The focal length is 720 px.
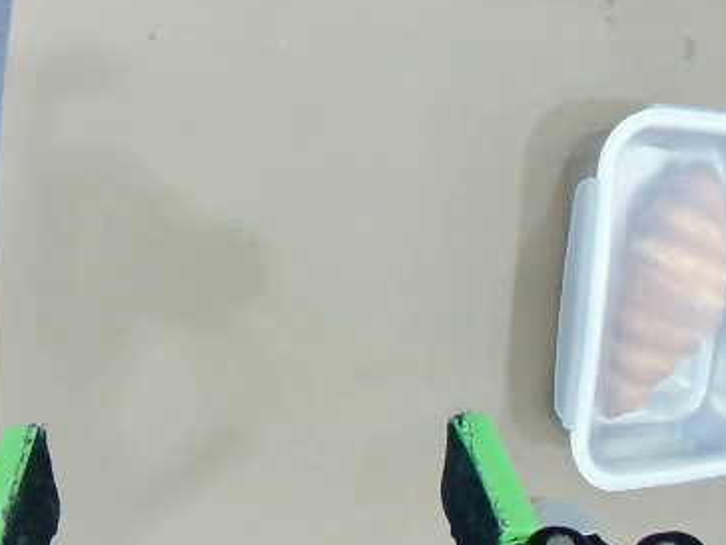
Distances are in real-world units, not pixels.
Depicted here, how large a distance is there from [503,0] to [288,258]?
178 millimetres

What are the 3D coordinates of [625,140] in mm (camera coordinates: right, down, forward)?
(137, -66, 355)

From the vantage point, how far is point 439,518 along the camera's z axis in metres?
0.406

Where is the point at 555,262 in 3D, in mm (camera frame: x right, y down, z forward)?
(106, -5, 391)

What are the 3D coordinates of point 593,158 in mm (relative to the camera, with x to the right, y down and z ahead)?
(129, -62, 387)

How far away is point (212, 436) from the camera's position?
378 millimetres

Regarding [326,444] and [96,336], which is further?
[326,444]

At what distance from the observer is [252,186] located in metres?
0.361

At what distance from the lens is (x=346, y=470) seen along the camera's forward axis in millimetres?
392

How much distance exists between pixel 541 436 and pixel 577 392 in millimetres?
46

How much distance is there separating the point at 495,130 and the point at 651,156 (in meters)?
0.096

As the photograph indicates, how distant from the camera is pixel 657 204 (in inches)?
15.47

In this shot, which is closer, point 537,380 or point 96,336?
point 96,336

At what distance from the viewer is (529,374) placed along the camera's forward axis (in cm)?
39.9

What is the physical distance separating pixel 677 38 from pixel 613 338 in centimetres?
17.7

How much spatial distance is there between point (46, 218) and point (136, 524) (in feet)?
0.583

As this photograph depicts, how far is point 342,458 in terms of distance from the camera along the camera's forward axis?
39.1 cm

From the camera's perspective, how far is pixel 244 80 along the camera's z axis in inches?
13.84

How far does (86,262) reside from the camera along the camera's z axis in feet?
1.163

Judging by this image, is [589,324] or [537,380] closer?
[589,324]

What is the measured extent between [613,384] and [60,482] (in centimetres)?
31.9
